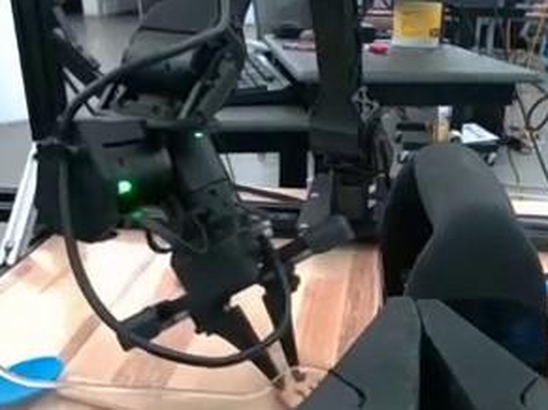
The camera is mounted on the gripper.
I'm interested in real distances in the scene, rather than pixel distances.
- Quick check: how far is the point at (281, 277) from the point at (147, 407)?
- The distance is about 14.6 centimetres.
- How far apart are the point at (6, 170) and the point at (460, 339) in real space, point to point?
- They're about 367.7 centimetres apart.
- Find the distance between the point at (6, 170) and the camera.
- The point at (6, 170) sits about 346.7 centimetres away.
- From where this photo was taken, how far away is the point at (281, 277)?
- The depth is 44.7 centimetres.
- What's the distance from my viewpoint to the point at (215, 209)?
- Estimated at 42.5 centimetres.
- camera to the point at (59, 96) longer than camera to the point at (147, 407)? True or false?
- True.
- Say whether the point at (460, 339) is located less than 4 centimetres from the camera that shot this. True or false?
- False.
